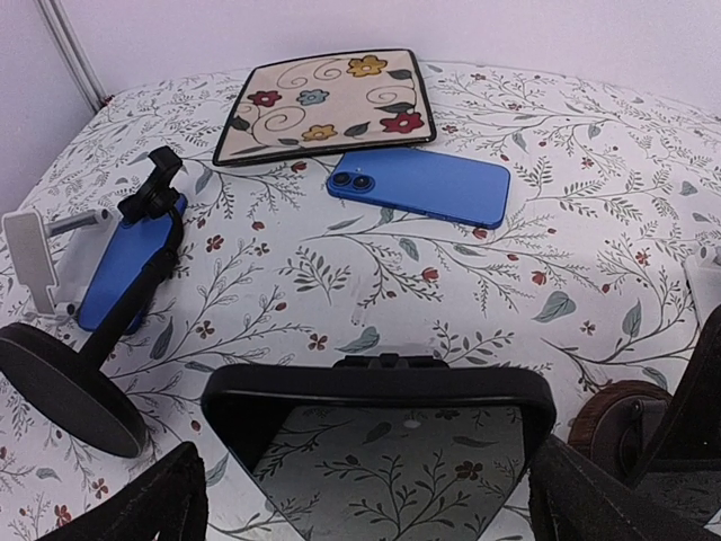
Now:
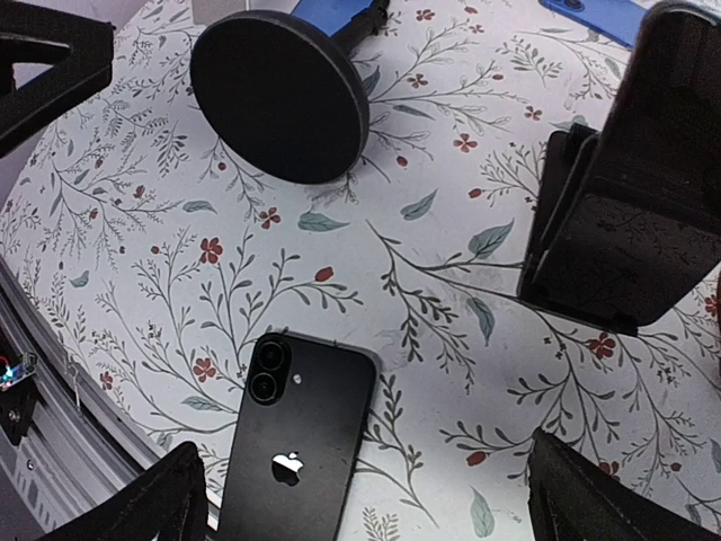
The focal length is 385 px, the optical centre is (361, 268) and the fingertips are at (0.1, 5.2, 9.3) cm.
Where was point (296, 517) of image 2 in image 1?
out of view
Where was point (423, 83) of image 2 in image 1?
[209, 332]
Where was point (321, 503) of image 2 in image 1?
out of view
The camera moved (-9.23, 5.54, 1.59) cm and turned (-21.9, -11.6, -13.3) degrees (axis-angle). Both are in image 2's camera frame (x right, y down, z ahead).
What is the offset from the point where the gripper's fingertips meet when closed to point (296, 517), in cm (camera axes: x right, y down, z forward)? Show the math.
Same point in image 1: out of view, so can't triangulate
Depth ≈ 17.9 cm
Right of the camera ≈ -3.6 cm
Down from the camera ≈ 13.7 cm
From the fingertips = (right, down, depth) − fingertips = (-3.6, 13.7, 17.9) − (0.1, 5.2, 9.3) = (-3.7, 8.5, 8.6) cm
Between the fingers? no
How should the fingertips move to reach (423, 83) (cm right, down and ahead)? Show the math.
Same point in image 1: (209, 332)
Lens distortion: too large to triangulate
Depth ≈ 24.6 cm
Right of the camera ≈ 4.3 cm
Down from the camera ≈ -12.9 cm
From the fingertips = (right, down, depth) − fingertips = (4.3, -12.9, 24.6) − (0.1, 5.2, 9.3) = (4.2, -18.1, 15.3) cm
Between the fingers? no
